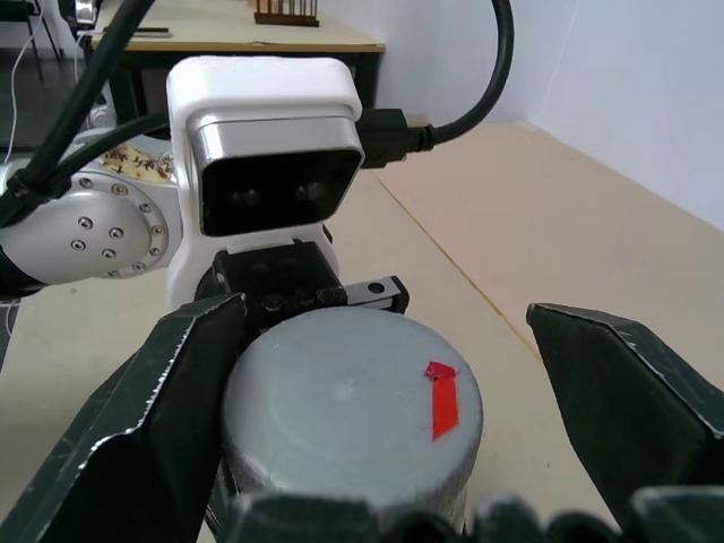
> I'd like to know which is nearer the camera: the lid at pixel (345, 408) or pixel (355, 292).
lid at pixel (345, 408)
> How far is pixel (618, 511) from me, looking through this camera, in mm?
70
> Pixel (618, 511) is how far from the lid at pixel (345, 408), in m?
0.046
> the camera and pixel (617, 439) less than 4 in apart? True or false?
true
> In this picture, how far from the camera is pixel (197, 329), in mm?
72
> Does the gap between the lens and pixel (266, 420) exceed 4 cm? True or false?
true
